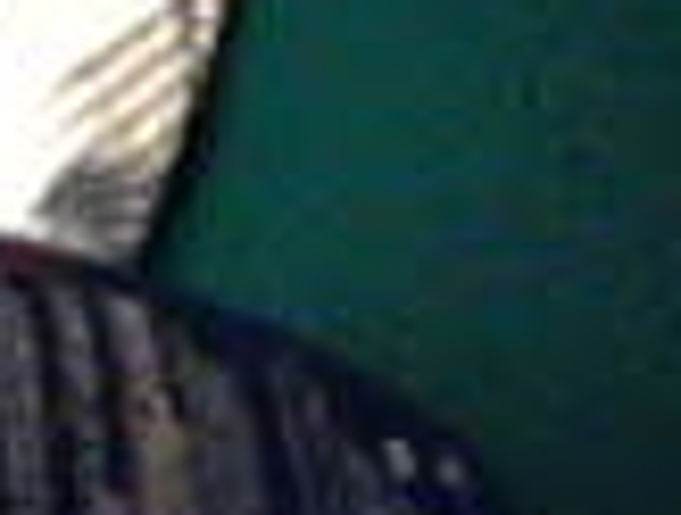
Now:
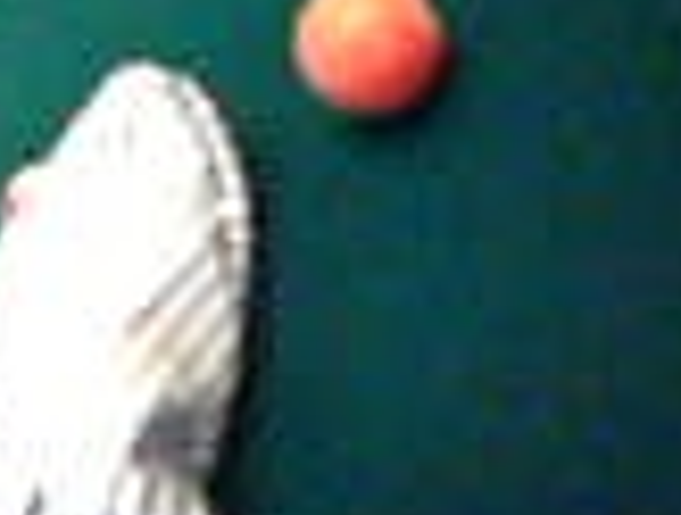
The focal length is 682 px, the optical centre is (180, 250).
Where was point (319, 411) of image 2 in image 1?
[258, 197]
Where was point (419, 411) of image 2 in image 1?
[362, 208]
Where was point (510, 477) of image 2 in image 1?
[448, 296]
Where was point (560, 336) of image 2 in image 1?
[531, 150]
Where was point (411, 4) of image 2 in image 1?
out of view
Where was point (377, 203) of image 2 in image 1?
out of view
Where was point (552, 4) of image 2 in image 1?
out of view
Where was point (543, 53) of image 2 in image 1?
out of view
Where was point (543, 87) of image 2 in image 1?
out of view
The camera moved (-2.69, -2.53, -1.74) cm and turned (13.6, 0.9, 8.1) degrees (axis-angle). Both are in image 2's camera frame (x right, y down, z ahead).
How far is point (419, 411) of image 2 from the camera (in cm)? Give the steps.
Same point in image 1: (362, 208)
Lens distortion: too large to triangulate
Estimated depth ~ 20.7 cm
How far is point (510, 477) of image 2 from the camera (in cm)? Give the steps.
Same point in image 1: (448, 296)
Lens distortion: too large to triangulate
Estimated depth ~ 17.4 cm
